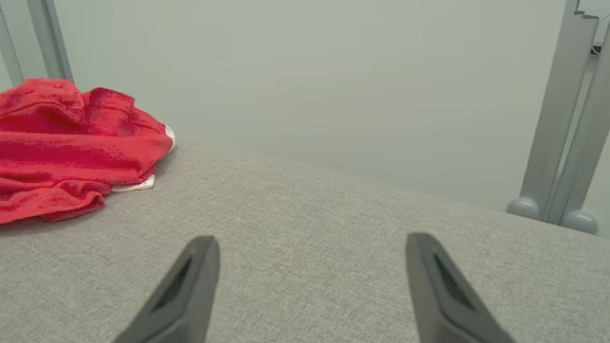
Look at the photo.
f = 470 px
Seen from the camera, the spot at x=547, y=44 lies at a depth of 55 cm.
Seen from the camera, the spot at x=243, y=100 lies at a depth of 83 cm.
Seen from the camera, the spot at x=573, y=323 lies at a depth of 23 cm.
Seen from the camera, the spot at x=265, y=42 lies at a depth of 76 cm.
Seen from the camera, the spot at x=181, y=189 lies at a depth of 37 cm.
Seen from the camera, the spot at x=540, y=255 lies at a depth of 29 cm.
